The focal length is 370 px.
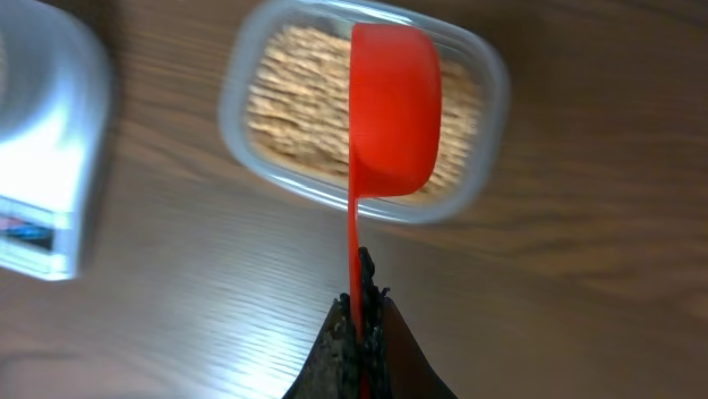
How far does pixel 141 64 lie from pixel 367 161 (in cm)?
28.8

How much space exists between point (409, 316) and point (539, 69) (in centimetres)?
21.0

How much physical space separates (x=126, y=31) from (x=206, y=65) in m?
0.080

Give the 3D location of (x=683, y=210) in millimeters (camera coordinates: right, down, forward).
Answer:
(236, 8, 262)

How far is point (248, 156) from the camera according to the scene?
22.6 centimetres

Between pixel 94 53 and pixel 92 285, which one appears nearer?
pixel 94 53

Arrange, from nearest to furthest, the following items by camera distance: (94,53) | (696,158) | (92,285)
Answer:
(696,158), (94,53), (92,285)

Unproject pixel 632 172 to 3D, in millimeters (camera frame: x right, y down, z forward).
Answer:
(202, -19, 265)

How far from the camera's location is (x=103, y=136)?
313mm

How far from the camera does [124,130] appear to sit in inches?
12.25

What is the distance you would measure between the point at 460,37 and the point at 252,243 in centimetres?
21.4

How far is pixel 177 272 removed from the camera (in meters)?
0.309

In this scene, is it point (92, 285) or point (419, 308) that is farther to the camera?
point (92, 285)

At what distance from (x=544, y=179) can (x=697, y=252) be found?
0.383 ft

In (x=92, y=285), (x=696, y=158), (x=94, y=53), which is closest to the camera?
(x=696, y=158)

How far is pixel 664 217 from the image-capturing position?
0.864ft

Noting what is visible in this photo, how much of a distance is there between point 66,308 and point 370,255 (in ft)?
0.909

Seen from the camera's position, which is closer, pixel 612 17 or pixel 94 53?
pixel 612 17

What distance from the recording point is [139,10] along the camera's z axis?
0.306 m

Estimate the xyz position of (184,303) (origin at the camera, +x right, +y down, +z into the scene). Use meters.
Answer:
(-0.144, 0.088, 0.309)

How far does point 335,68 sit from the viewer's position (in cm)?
23.5

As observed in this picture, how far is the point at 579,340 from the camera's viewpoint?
27.2 cm

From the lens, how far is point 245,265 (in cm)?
30.2
